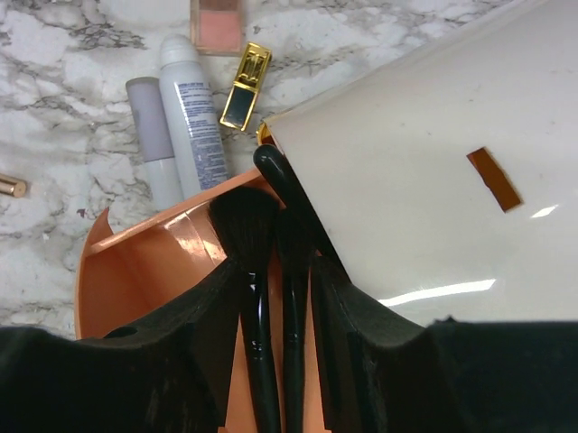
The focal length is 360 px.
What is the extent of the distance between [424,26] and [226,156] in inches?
8.84

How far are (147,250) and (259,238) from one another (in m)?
0.060

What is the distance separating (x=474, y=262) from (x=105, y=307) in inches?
5.93

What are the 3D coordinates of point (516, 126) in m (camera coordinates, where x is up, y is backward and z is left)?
(0.031, -0.117, -0.075)

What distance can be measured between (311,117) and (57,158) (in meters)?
0.304

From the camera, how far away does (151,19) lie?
12.65 inches

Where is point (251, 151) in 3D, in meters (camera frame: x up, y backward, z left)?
(0.066, -0.345, 0.039)

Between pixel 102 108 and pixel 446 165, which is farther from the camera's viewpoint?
pixel 102 108

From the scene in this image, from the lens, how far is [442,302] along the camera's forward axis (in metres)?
0.116

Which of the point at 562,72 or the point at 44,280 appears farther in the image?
the point at 44,280

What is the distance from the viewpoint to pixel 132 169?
0.344 meters

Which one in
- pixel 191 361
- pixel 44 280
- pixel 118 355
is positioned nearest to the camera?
pixel 118 355

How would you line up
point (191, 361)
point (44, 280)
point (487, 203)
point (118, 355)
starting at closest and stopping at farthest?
point (118, 355)
point (191, 361)
point (487, 203)
point (44, 280)

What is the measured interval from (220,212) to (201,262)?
32mm

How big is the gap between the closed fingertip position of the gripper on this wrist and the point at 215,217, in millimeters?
39

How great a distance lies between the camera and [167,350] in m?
0.063

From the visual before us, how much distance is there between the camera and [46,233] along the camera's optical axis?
1.151ft

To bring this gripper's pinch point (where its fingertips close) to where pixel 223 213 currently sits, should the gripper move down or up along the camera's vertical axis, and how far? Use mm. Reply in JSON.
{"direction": "up", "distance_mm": 22}

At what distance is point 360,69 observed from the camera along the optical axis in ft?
1.100

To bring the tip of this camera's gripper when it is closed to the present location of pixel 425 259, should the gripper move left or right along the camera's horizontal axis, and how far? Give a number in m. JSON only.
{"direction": "right", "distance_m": 0.051}

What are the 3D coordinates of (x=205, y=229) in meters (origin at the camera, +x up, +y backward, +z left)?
(-0.005, -0.174, 0.042)

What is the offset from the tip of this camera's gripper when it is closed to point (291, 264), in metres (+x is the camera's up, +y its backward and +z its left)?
(-0.002, -0.016, -0.006)

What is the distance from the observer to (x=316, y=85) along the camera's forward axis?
0.336 meters

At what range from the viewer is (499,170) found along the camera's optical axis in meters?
0.116

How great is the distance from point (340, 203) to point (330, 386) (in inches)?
2.40

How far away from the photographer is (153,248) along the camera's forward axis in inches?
6.97
